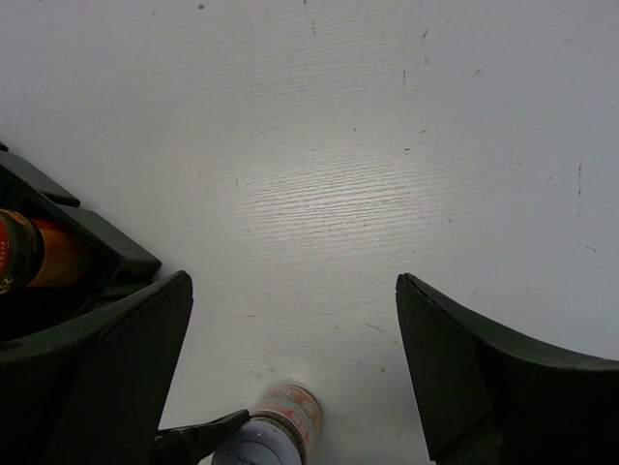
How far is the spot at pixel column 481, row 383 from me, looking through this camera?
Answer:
7.6 centimetres
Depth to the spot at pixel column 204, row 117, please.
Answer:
38.5 centimetres
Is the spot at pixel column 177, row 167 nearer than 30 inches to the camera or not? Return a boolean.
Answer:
True
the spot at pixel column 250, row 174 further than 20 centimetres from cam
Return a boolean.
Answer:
True
